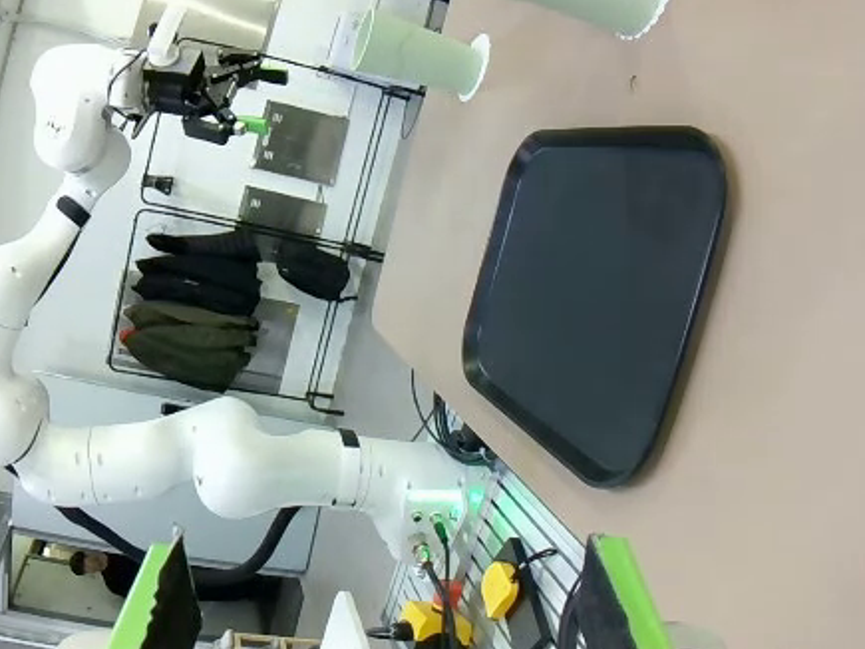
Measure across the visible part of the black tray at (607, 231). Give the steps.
True span ≈ 26.4 cm
Opposite edges: (546, 447), (635, 129)
Span in pixels = sqrt((635 - 546)^2 + (447 - 129)^2) = 330 px
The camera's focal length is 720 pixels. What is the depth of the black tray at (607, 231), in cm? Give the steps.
Depth = focal length * true span / span in pixels = 720 * 26.4 / 330 = 57.6 cm
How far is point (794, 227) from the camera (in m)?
0.37
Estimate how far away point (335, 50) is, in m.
4.12
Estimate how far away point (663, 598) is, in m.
0.41
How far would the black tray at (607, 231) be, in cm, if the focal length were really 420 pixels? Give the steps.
Depth = focal length * true span / span in pixels = 420 * 26.4 / 330 = 33.6 cm
